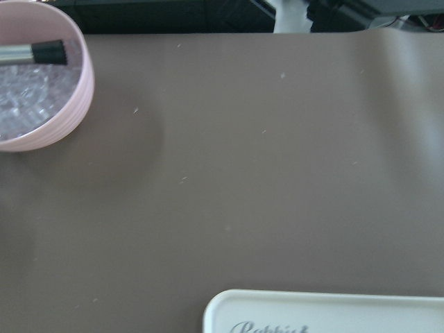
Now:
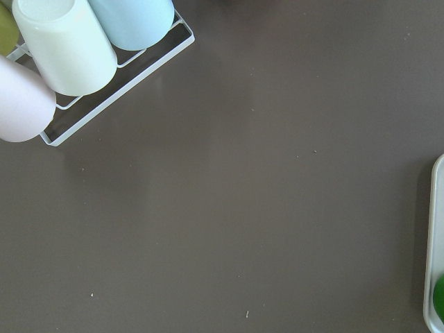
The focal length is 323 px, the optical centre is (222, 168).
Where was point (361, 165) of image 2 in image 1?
[134, 314]
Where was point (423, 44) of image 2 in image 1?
[197, 187]
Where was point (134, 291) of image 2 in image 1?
out of view
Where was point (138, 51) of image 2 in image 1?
out of view
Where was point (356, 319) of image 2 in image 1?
out of view
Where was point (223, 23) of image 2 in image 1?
[14, 175]
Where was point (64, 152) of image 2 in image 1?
out of view
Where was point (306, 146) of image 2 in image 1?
[81, 297]
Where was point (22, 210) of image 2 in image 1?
out of view
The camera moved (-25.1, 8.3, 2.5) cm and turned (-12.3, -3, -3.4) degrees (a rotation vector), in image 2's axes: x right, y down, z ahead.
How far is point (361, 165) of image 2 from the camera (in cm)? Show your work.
Same point in image 1: (134, 314)
Lens distortion: small
Corrected for the turn = (134, 314) rotated by (12.3, 3, 3.4) degrees = (151, 231)
Parallax in x = 151 - 361 = -210 px
Pixels from centre = 151 - 222 = -71 px
Depth = (focal length * move right - pixels from centre * move ahead) / parallax = (323 * (-25.1) - (-71) * 2.5) / (-210) = (-8107.3 - (-177.5)) / (-210) = -7929.8 / (-210) = 37.8 cm
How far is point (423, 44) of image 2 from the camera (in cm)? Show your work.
Same point in image 1: (197, 187)
Lens distortion: small
Corrected for the turn = (197, 187) rotated by (12.3, 3, 3.4) degrees = (215, 116)
Parallax in x = 215 - 423 = -208 px
Pixels from centre = 215 - 222 = -7 px
Depth = (focal length * move right - pixels from centre * move ahead) / parallax = (323 * (-25.1) - (-7) * 2.5) / (-208) = (-8107.3 - (-17.5)) / (-208) = -8089.8 / (-208) = 38.9 cm
